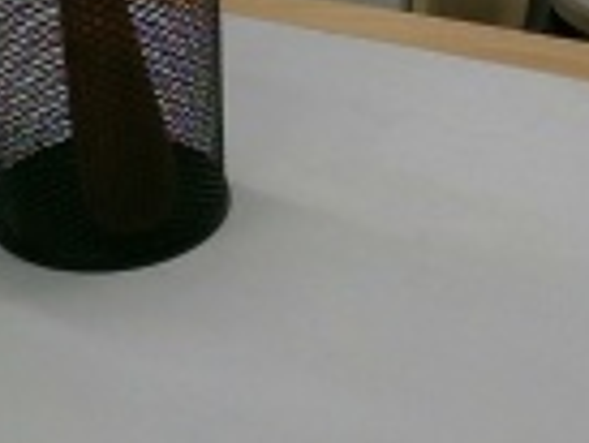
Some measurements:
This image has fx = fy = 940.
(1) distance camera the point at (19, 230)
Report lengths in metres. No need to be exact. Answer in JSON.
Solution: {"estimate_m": 0.29}
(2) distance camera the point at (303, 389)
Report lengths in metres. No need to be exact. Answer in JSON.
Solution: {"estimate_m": 0.24}
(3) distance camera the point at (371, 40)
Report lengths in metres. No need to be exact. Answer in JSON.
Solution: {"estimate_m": 0.45}
